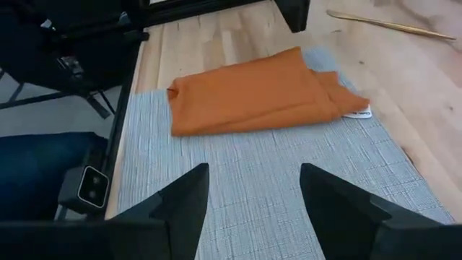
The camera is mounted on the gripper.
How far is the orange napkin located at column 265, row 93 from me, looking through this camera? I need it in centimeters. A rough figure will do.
35 cm
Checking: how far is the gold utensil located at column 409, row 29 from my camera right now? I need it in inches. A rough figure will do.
16 in
